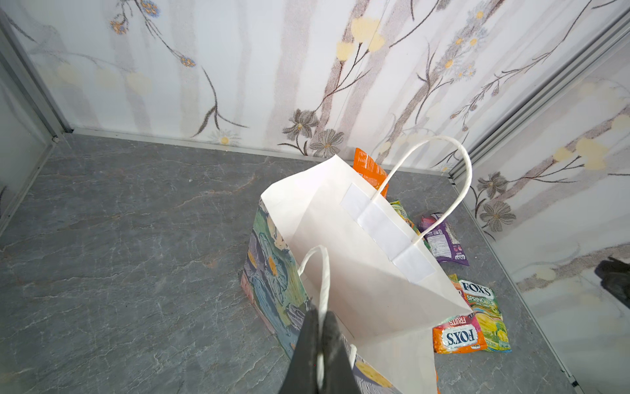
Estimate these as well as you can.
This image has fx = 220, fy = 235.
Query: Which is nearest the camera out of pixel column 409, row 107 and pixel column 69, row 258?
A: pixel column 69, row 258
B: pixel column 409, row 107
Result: A
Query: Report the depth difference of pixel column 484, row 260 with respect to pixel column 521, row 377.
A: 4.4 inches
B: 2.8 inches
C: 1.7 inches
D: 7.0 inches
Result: D
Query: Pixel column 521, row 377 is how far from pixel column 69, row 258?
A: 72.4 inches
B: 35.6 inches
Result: B
